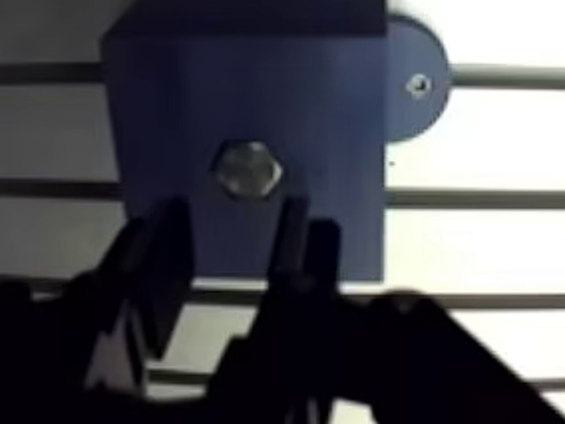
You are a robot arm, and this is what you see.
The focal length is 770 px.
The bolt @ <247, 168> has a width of 0.7 in.
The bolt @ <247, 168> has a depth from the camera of 7.9 in.
